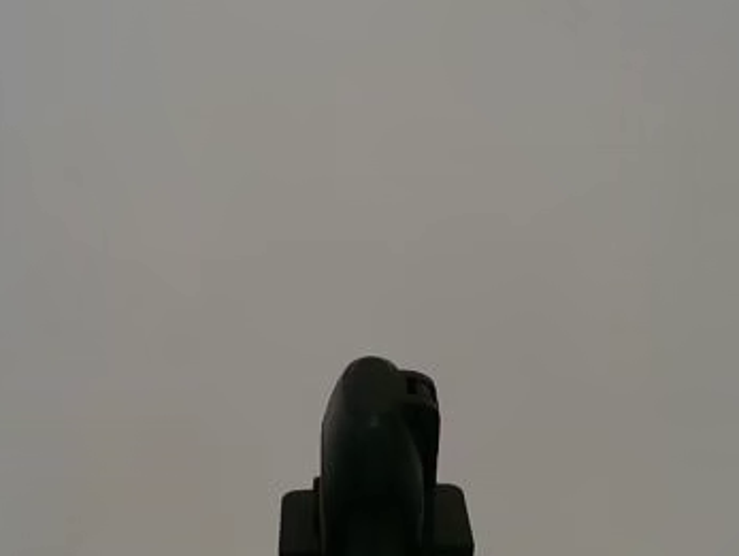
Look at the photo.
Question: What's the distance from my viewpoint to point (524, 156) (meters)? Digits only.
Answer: 0.420

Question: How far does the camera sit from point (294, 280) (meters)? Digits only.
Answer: 0.447

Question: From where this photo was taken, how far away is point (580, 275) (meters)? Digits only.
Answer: 0.424

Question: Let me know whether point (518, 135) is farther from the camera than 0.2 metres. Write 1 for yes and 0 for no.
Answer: 1

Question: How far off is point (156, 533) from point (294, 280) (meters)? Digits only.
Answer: 0.187

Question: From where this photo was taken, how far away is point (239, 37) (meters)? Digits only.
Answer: 0.422

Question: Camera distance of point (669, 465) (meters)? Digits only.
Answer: 0.437

